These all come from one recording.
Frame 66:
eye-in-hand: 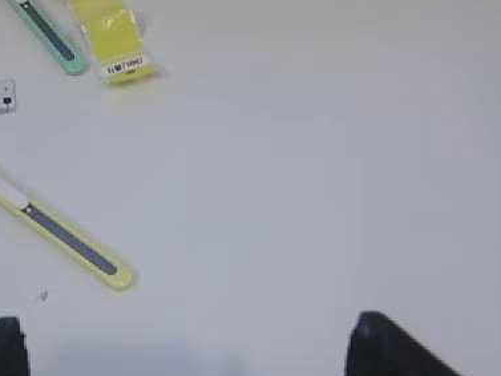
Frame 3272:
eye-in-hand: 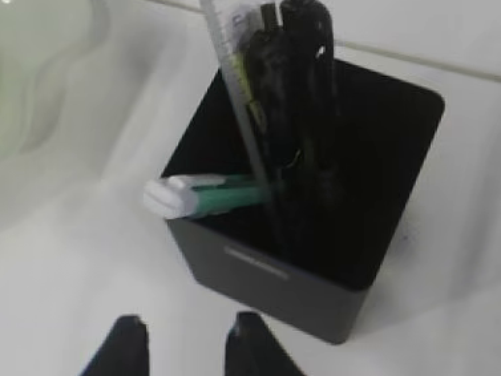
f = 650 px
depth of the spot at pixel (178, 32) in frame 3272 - 358 millimeters
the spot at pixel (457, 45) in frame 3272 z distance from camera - 340 millimeters
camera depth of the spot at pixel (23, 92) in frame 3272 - 346 millimeters
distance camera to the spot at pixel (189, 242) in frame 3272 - 231 millimeters
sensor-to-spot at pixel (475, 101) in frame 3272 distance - 328 millimeters
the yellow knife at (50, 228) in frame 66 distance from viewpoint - 378 millimeters
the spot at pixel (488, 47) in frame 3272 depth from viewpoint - 339 millimeters
